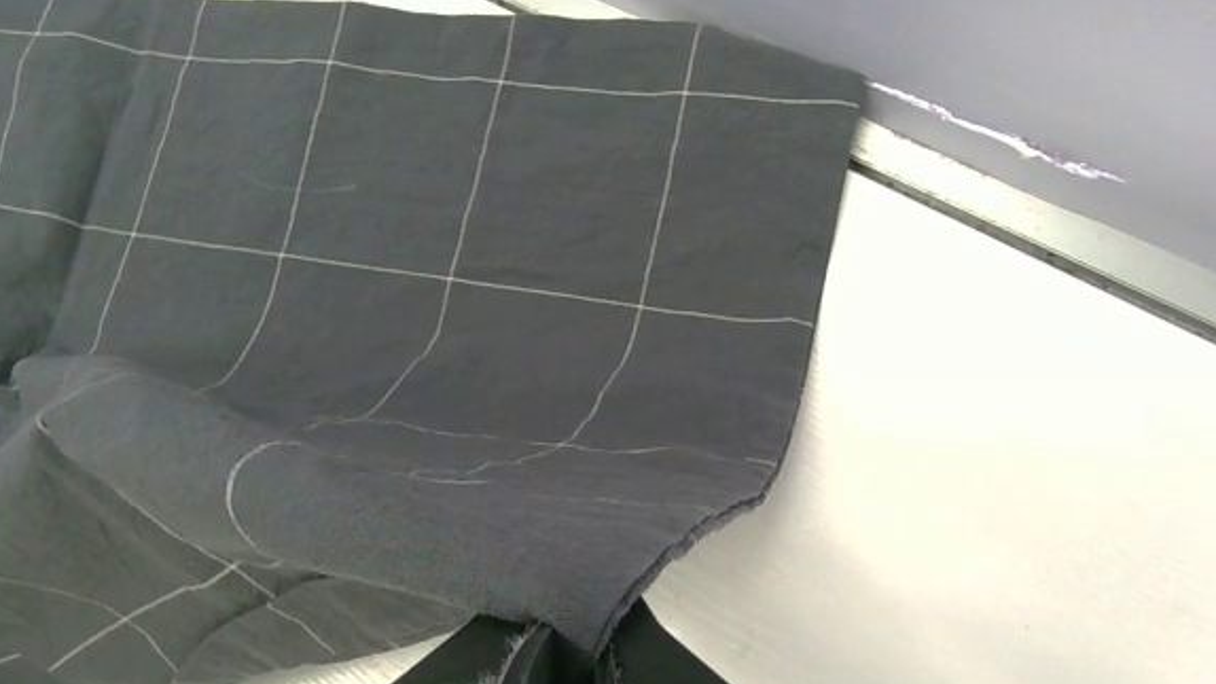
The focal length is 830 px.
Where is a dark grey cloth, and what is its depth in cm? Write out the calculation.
Location: (342, 329)
Opposite edges: (343, 656), (391, 12)
Size in the image = √((391 - 343)² + (656 - 12)²) = 646 px
Actual size ≈ 30.8 cm
Depth = focal length · actual size / size in the image = 830 · 30.8 / 646 = 39.6 cm
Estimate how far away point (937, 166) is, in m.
0.337
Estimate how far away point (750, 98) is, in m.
0.359
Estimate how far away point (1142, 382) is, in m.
0.305
